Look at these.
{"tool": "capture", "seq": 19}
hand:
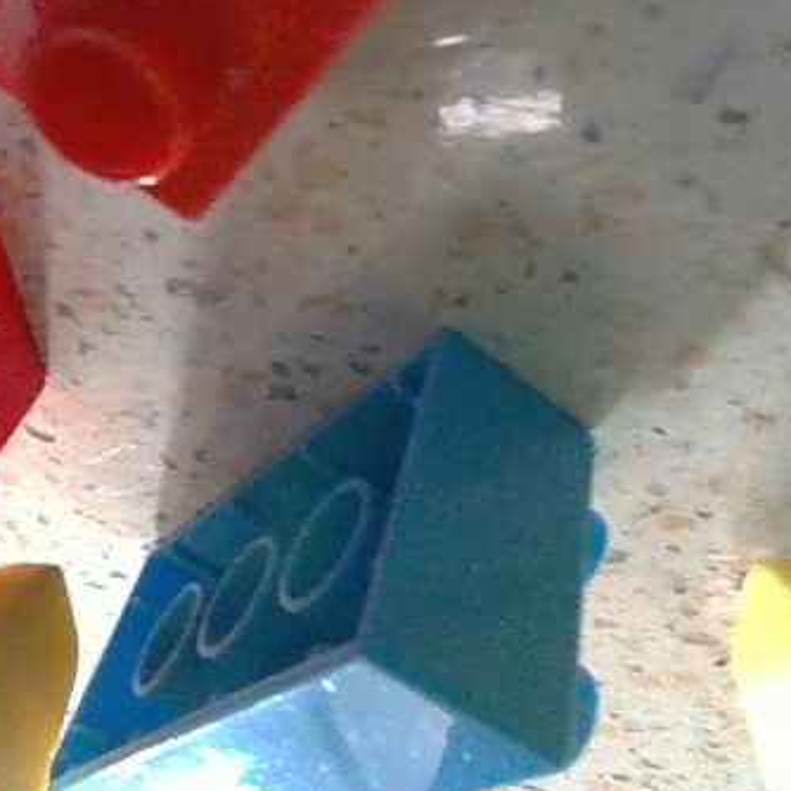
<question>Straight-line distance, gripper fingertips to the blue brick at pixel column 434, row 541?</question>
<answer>Approximately 0.028 m</answer>
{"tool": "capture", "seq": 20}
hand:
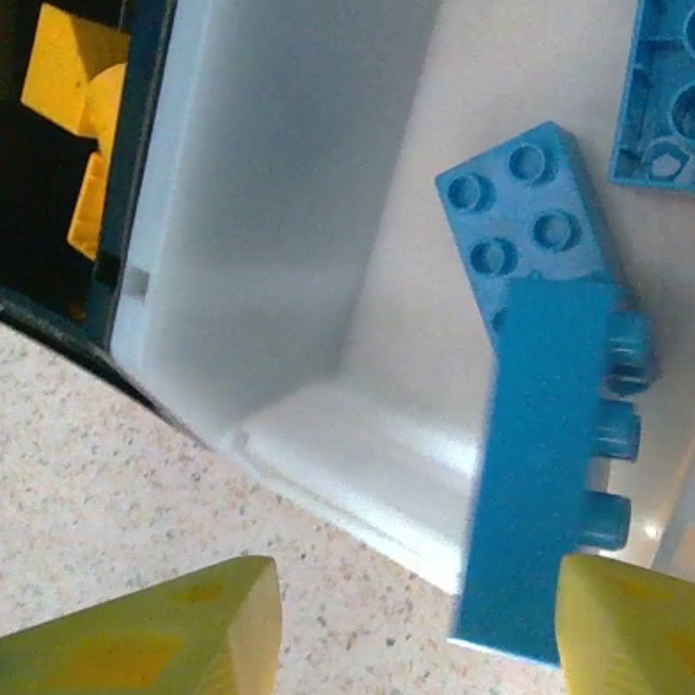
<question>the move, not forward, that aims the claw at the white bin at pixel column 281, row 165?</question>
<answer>0.030 m left, 0.036 m up</answer>
